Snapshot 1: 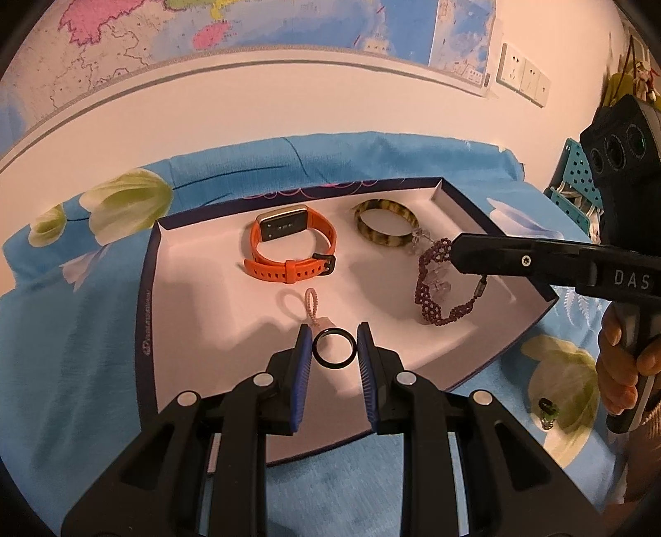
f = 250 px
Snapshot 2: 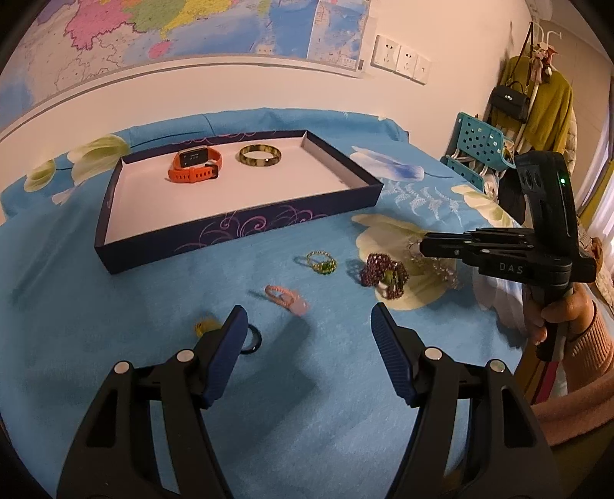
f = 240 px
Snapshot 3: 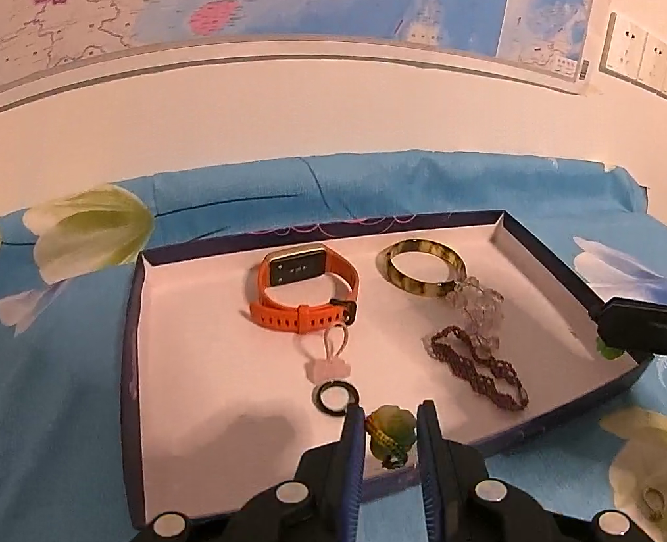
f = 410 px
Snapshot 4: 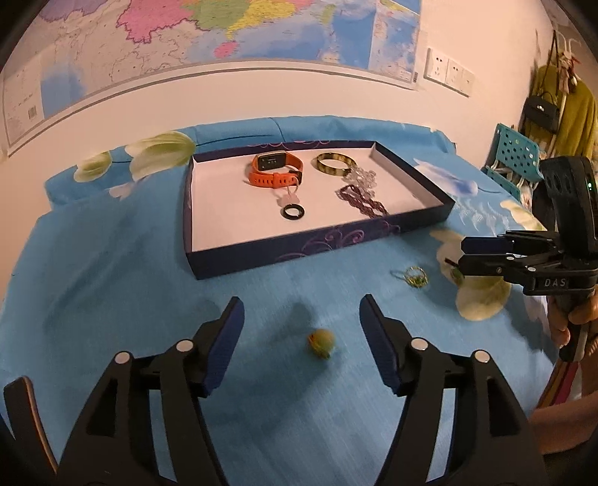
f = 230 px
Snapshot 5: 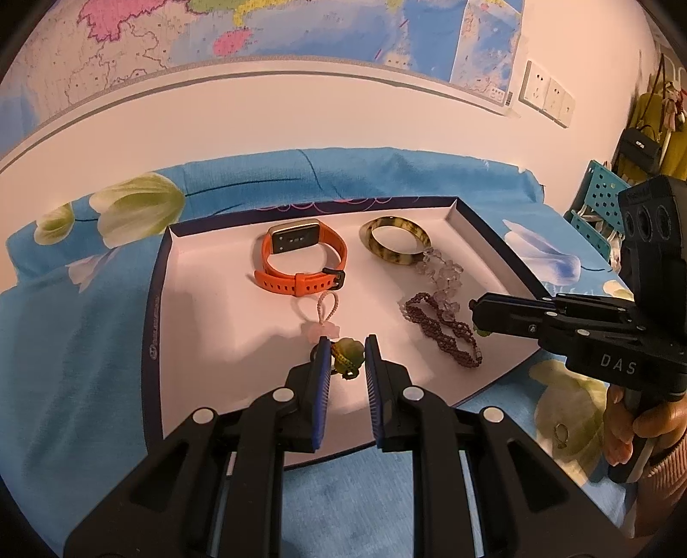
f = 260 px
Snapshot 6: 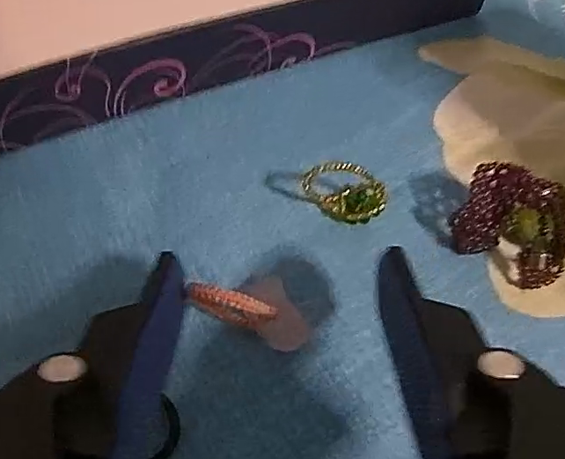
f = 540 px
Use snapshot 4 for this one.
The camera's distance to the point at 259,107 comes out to 34.9 cm.
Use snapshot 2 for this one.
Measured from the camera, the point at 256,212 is 19.2 cm away.
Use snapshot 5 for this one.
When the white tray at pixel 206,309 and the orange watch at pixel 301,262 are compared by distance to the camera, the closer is the white tray.
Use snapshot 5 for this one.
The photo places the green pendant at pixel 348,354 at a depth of 12.0 cm.
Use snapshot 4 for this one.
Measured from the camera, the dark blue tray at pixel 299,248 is 18.7 cm away.
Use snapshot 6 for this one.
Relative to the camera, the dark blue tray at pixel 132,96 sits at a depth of 15.8 cm.
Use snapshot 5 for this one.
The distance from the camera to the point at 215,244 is 20.4 cm.
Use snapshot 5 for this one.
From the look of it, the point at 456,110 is 30.7 cm from the camera.
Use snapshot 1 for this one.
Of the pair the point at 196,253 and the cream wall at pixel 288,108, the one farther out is the cream wall at pixel 288,108.
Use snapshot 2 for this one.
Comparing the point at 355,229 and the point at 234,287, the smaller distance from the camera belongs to the point at 234,287.
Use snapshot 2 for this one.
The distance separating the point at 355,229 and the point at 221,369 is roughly 19.4 cm.
